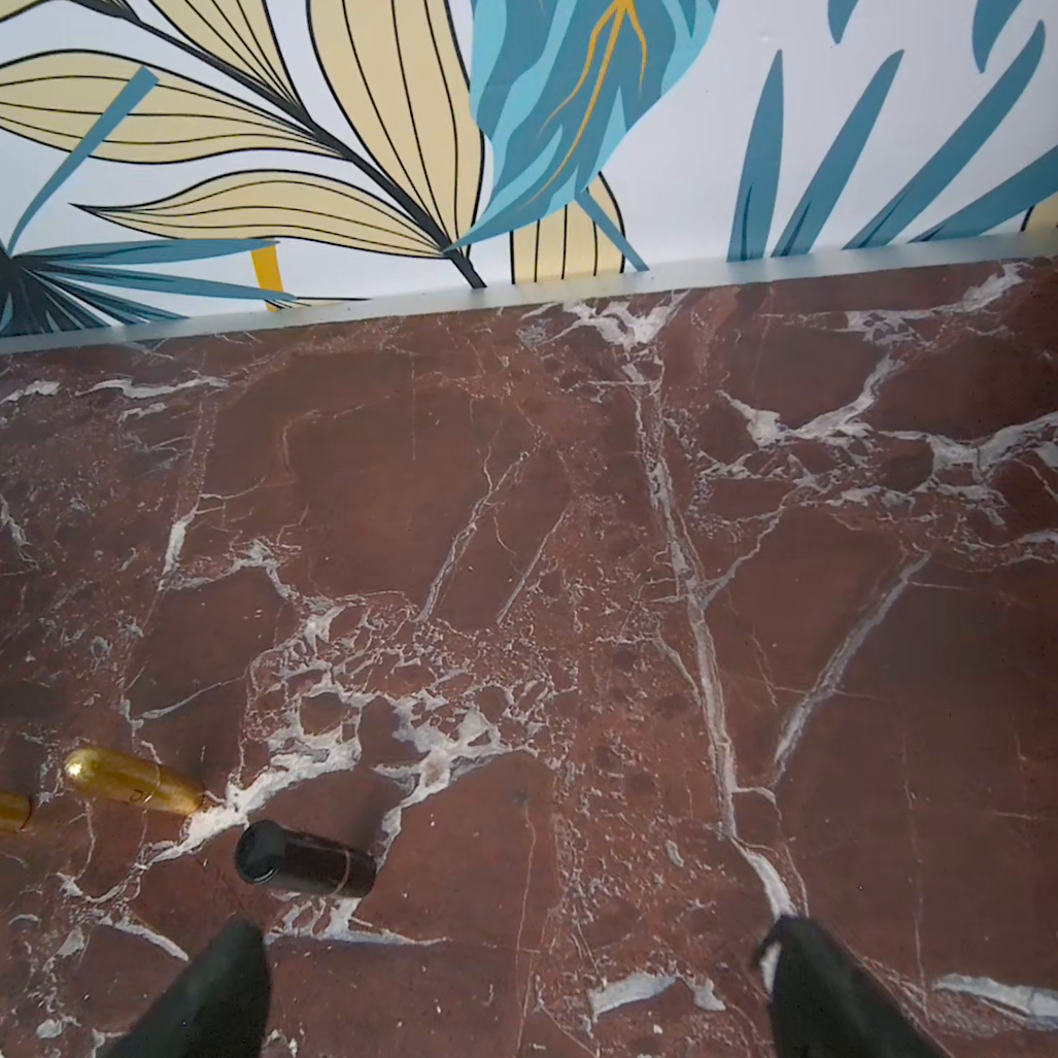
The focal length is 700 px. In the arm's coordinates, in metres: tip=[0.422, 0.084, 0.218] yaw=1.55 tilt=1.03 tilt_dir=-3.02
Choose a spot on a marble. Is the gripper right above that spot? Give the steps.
Marble: pixel (689, 612)
Going straight down, the gripper lands at: (631, 994)
Gap right in the image: about 0.038 m
Gap up in the image: about 0.145 m
Image right, in the arm's axes = (cos(yaw), sin(yaw)) = (cos(1.55), sin(1.55)) = (0.021, 1.000)
Image up, in the arm's axes = (-sin(yaw), cos(yaw)) = (-1.000, 0.021)
Move = gap right * image right + gap up * image up = 0.038 * (0.021, 1.000) + 0.145 * (-1.000, 0.021) = (-0.144, 0.041) m
New position = tip + move = (0.422, 0.084) + (-0.144, 0.041) = (0.278, 0.125) m
Distance to move = sqrt((-0.144)^2 + 0.041^2) = 0.150 m
Lined up (within 0.02 m)? 0.150 >= 0.02, so no
